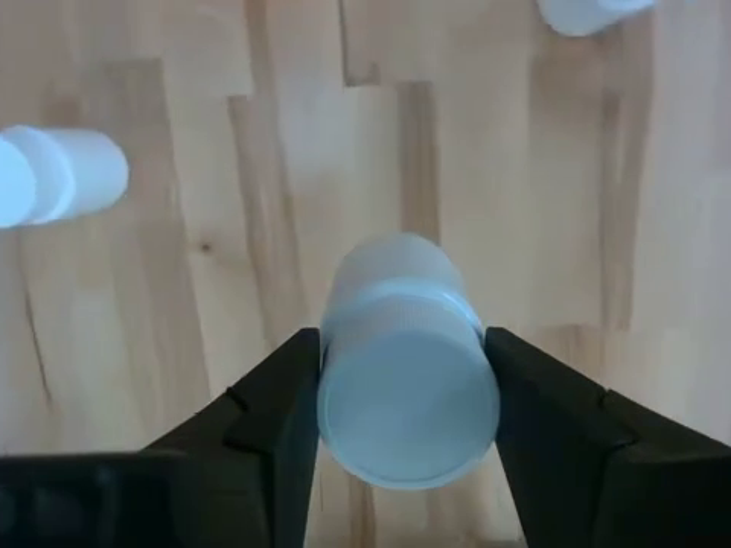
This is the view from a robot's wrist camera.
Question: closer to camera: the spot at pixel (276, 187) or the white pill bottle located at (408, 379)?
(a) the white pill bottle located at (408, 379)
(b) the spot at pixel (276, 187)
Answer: (a) the white pill bottle located at (408, 379)

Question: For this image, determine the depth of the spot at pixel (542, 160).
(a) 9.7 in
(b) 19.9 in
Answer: (a) 9.7 in

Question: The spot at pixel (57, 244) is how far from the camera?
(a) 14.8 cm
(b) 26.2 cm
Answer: (b) 26.2 cm

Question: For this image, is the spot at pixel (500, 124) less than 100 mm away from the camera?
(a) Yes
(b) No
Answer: (b) No

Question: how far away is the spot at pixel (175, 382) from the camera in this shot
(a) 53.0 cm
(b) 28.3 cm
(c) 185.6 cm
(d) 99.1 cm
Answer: (b) 28.3 cm

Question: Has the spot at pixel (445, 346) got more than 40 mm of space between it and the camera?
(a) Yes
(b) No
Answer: (a) Yes

